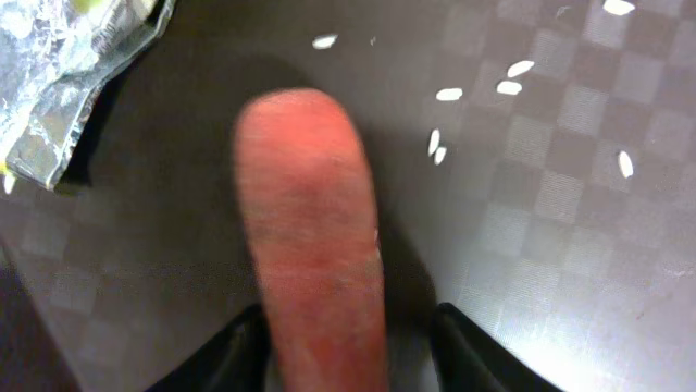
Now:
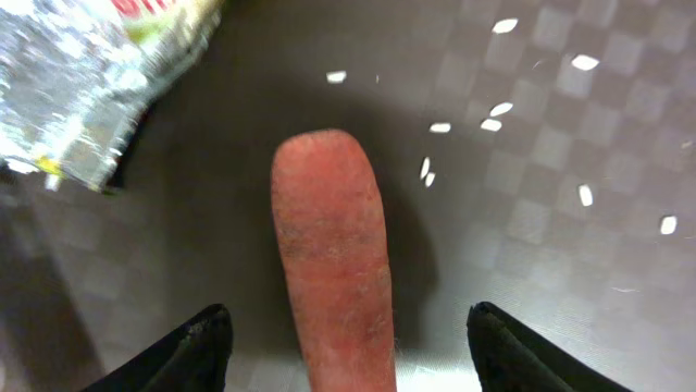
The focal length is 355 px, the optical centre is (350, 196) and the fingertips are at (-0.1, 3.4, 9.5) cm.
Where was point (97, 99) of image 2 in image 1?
[48, 85]
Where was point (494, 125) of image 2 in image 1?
[512, 88]
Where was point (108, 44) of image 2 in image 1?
[58, 21]
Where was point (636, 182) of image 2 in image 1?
[687, 146]
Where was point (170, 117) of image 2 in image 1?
[135, 102]
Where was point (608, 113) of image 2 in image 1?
[649, 65]
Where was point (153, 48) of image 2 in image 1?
[103, 18]
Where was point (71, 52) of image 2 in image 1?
[17, 33]
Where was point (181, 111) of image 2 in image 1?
[145, 92]
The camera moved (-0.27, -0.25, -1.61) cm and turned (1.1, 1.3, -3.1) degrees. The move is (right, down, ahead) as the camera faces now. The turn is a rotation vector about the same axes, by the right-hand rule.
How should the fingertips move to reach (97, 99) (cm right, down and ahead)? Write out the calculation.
Same point in image 1: (48, 85)
Lens distortion: small
Without the rotation = (48, 85) rotated by (-1.1, -1.3, 3.1) degrees = (42, 74)
Parallax in x = 42 − 97 = -55 px
Pixels from centre = 42 − 350 = -308 px
Depth = (focal length × move right − pixels from centre × move ahead) ÷ parallax = (355 × (-0.27) − (-308) × (-1.61)) ÷ (-55) = (-95.85 − 495.88) ÷ (-55) = -591.73 ÷ (-55) = 10.8 cm
Right of the camera = (x − centre x) × depth ÷ focal length = (97 − 350) × 10.8 ÷ 355 = -7.7 cm
Down from the camera = (y − centre y) × depth ÷ focal length = (99 − 196) × 10.8 ÷ 355 = -3.0 cm
Offset = (right, down, depth) − fingertips = (-7.7, -3.0, 10.8) − (-0.1, 3.4, 9.5) = (-7.6, -6.4, 1.3) cm
Is that point where the fingertips would close? no
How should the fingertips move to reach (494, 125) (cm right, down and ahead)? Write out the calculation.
Same point in image 1: (512, 88)
Lens distortion: small
Without the rotation = (512, 88) rotated by (-1.1, -1.3, 3.1) degrees = (507, 105)
Parallax in y = 105 − 125 = -20 px
Pixels from centre = 105 − 196 = -91 px
Depth = (focal length × move down − pixels from centre × move ahead) ÷ parallax = (355 × (-0.25) − (-91) × (-1.61)) ÷ (-20) = (-88.75 − 146.51) ÷ (-20) = -235.26 ÷ (-20) = 11.8 cm
Right of the camera = (x − centre x) × depth ÷ focal length = (494 − 350) × 11.8 ÷ 355 = 4.8 cm
Down from the camera = (y − centre y) × depth ÷ focal length = (125 − 196) × 11.8 ÷ 355 = -2.4 cm
Offset = (right, down, depth) − fingertips = (4.8, -2.4, 11.8) − (-0.1, 3.4, 9.5) = (4.9, -5.8, 2.3) cm
Is that point where the fingertips would close? no
